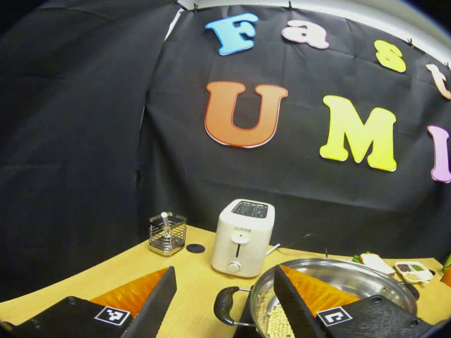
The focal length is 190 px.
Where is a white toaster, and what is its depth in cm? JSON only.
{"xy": [247, 217], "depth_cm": 37.7}
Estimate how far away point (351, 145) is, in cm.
61.0
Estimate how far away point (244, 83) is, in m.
0.643
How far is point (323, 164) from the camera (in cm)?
62.6
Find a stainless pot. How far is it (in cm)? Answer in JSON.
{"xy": [347, 275], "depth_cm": 28.8}
